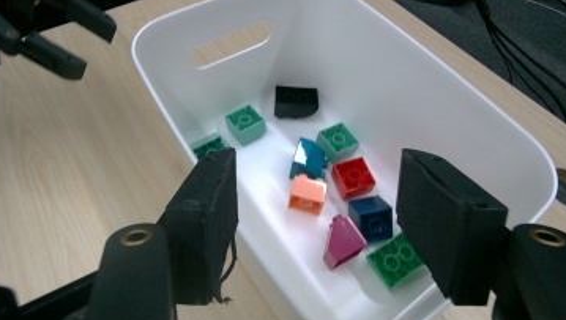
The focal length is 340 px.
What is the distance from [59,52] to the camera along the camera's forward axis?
0.252 m

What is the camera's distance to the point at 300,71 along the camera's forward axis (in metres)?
0.374

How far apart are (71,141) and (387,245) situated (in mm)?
336

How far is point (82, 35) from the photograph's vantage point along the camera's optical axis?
17.88 inches

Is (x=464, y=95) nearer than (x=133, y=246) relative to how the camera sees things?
No

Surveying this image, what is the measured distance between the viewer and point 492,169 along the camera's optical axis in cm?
23.7

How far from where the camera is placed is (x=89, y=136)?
371 mm

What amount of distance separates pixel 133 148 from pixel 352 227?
0.240 m

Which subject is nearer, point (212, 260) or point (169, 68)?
point (212, 260)

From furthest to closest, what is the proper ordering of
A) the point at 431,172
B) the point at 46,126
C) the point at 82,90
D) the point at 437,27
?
the point at 437,27, the point at 82,90, the point at 46,126, the point at 431,172

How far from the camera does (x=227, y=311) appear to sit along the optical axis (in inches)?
11.29

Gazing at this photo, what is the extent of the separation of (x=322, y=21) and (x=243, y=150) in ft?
0.495

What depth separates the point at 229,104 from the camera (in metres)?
0.365

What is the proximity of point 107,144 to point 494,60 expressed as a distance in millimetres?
1559

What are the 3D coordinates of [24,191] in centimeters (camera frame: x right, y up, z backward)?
(-25.0, -3.0, -33.4)

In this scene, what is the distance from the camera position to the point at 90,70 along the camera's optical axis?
1.382ft

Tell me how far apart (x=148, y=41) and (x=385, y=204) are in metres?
0.237

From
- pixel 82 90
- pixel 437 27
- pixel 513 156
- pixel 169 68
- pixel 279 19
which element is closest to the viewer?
pixel 513 156

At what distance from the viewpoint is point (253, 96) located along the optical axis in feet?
1.241

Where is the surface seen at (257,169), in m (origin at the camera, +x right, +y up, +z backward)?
(-0.025, -0.010, -0.353)

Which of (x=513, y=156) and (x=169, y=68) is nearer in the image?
(x=513, y=156)

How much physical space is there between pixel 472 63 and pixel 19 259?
0.562 m

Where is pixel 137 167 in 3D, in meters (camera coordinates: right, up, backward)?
(-0.148, -0.008, -0.353)
